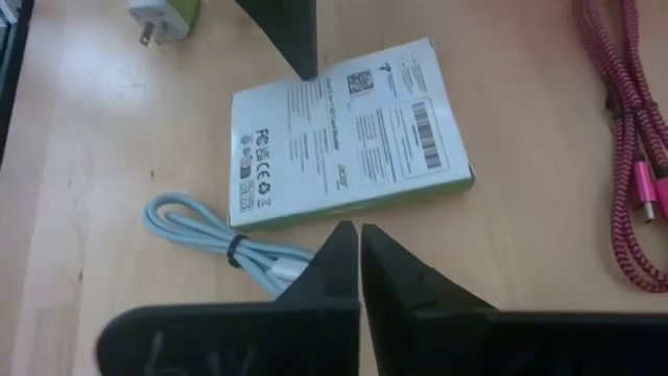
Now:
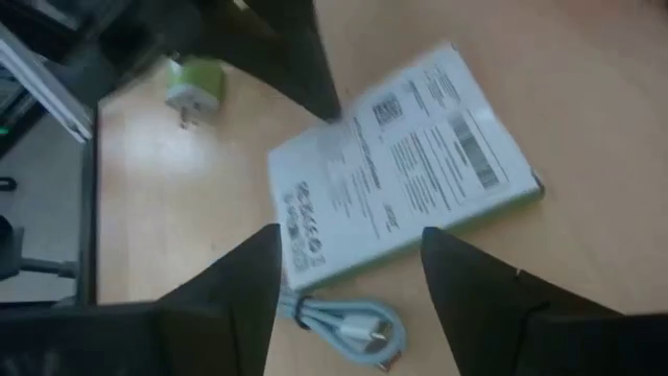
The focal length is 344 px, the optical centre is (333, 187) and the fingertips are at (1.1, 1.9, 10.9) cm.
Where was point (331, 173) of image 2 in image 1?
[294, 127]
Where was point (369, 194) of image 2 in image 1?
[326, 153]
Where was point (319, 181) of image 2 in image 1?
[281, 131]
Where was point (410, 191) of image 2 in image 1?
[365, 159]
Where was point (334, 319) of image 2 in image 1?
[267, 259]
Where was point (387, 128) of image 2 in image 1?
[356, 99]
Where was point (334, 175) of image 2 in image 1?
[296, 129]
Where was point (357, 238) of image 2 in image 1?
[306, 190]
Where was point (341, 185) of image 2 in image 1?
[302, 139]
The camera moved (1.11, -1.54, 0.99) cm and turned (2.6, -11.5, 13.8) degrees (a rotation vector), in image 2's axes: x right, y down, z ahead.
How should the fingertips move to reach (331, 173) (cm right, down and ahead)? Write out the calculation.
In image 1: (294, 127)
Lens distortion: small
Without the rotation = (294, 127) rotated by (-2.6, 11.5, -13.8) degrees = (351, 146)
Disparity in y = 146 - 173 = -27 px
Pixels from centre = 146 - 187 = -41 px
Depth = (focal length * move down - pixels from centre * move ahead) / disparity = (344 * (-1.54) - (-41) * 0.99) / (-27) = (-529.76 - (-40.59)) / (-27) = -489.17 / (-27) = 18.1 cm
Right of the camera = (x - centre x) * depth / focal length = (331 - 333) * 18.1 / 344 = -0.1 cm
Down from the camera = (y - centre y) * depth / focal length = (173 - 187) * 18.1 / 344 = -0.7 cm
Offset = (right, down, depth) - fingertips = (-0.1, -0.7, 18.1) - (1.1, 1.9, 10.9) = (-1.2, -2.6, 7.2) cm
Between the fingers? no
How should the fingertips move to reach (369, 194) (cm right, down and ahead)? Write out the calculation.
In image 1: (326, 153)
Lens distortion: small
Without the rotation = (326, 153) rotated by (-2.6, 11.5, -13.8) degrees = (389, 163)
Disparity in y = 163 - 194 = -31 px
Pixels from centre = 163 - 187 = -24 px
Depth = (focal length * move down - pixels from centre * move ahead) / disparity = (344 * (-1.54) - (-24) * 0.99) / (-31) = (-529.76 - (-23.76)) / (-31) = -506 / (-31) = 16.3 cm
Right of the camera = (x - centre x) * depth / focal length = (369 - 333) * 16.3 / 344 = 1.7 cm
Down from the camera = (y - centre y) * depth / focal length = (194 - 187) * 16.3 / 344 = 0.3 cm
Offset = (right, down, depth) - fingertips = (1.7, 0.3, 16.3) - (1.1, 1.9, 10.9) = (0.6, -1.6, 5.4) cm
Between the fingers? no
